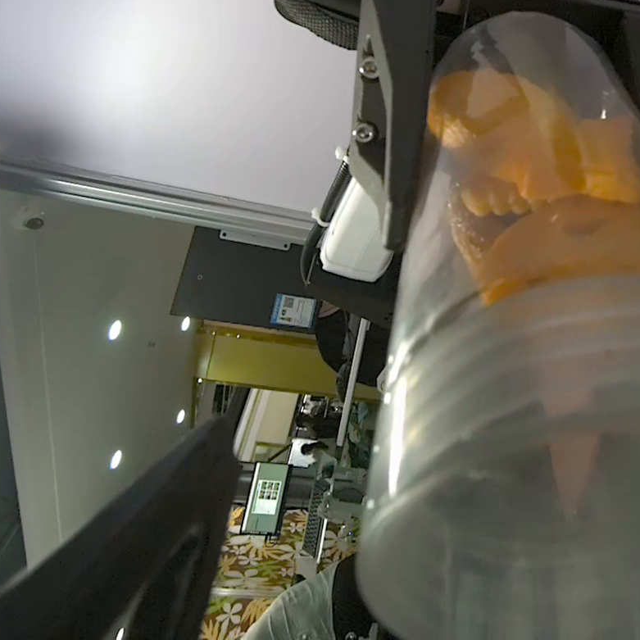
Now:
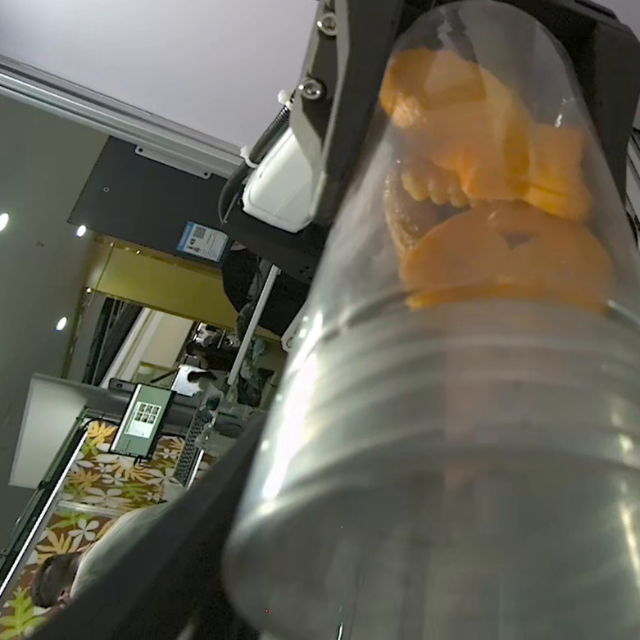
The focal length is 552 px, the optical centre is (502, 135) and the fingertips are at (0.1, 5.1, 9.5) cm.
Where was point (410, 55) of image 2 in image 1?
[449, 79]
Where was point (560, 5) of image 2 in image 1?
[585, 3]
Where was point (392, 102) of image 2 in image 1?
[440, 126]
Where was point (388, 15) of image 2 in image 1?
[423, 46]
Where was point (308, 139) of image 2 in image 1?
[369, 179]
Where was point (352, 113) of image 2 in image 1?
[405, 144]
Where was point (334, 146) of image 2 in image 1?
[394, 177]
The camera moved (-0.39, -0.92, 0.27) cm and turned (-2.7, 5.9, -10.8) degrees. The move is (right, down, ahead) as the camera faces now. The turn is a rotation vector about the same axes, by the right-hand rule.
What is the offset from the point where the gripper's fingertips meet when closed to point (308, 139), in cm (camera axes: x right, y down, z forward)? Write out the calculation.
Same point in image 1: (369, 179)
Lens distortion: small, but non-square pixels can throw off triangulation
Depth by eye ~ 15.9 cm
Right of the camera = (x - centre x) * depth / focal length = (308 - 502) * 15.9 / 552 = -5.6 cm
Down from the camera = (y - centre y) * depth / focal length = (139 - 135) * 15.9 / 552 = 0.1 cm
Offset = (right, down, depth) - fingertips = (-5.6, 0.1, 15.9) - (0.1, 5.1, 9.5) = (-5.7, -5.0, 6.4) cm
Would the fingertips close on that exact spot? no
